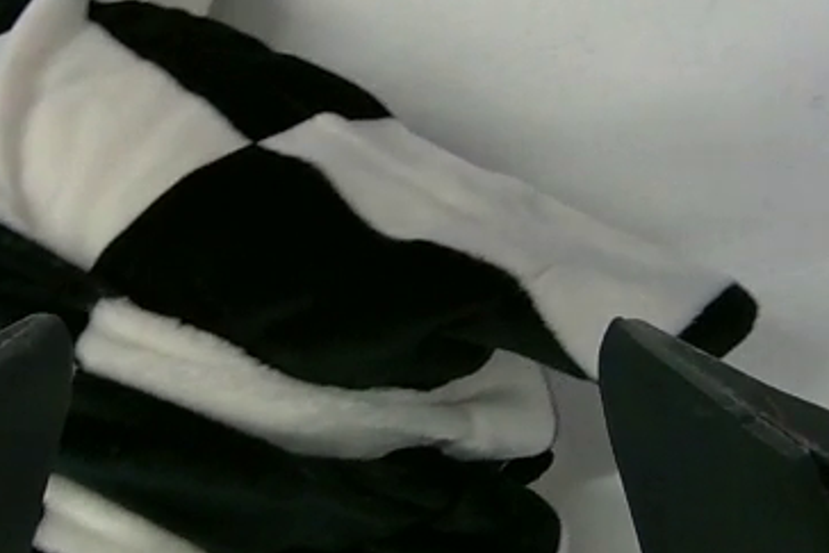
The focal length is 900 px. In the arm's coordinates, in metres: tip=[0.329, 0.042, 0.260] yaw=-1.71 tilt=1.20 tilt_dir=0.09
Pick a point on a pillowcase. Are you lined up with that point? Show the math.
Pillowcase: pixel (228, 260)
Spot straight below the gripper: (629, 407)
Offset right in the image ≈ -0.082 m
Offset up in the image ≈ 0.037 m
Image right, in the arm's axes = (cos(yaw), sin(yaw)) = (cos(-1.71), sin(-1.71)) = (-0.139, -0.990)
Image up, in the arm's axes = (-sin(yaw), cos(yaw)) = (0.990, -0.139)
Move = offset right · image right + offset up · image up = -0.082 · (-0.139, -0.990) + 0.037 · (0.990, -0.139) = (0.048, 0.076) m
New position = tip + move = (0.329, 0.042) + (0.048, 0.076) = (0.377, 0.118) m
Distance to move = √(0.048² + 0.076²) = 0.090 m
Lined up (within 0.02 m)? 0.090 ≥ 0.02, so no
